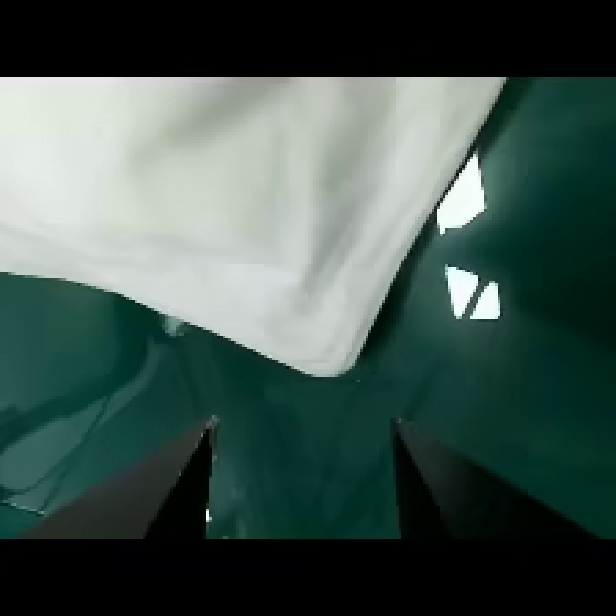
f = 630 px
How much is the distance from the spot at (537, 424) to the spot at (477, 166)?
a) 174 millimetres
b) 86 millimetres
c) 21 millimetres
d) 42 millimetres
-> b) 86 millimetres
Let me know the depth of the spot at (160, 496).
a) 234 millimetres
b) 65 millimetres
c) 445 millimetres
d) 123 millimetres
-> d) 123 millimetres
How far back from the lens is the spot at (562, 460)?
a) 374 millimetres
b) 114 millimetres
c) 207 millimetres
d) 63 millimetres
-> c) 207 millimetres
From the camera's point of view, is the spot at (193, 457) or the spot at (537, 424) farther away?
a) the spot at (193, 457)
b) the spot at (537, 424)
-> b) the spot at (537, 424)
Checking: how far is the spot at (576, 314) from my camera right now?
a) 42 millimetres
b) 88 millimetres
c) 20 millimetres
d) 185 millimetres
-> d) 185 millimetres
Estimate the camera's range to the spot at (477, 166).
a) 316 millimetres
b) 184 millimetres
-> b) 184 millimetres
